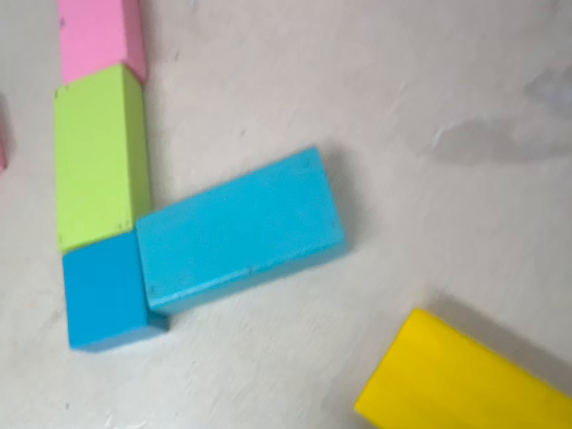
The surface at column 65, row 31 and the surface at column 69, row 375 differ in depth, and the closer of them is the surface at column 69, row 375.
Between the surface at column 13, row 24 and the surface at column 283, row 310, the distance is eighteen centimetres.
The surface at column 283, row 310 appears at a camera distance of fourteen centimetres.
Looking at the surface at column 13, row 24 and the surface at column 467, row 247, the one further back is the surface at column 13, row 24.
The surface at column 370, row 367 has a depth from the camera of thirteen centimetres.
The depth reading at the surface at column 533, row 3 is sixteen centimetres.
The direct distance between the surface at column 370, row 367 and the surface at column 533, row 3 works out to eleven centimetres.
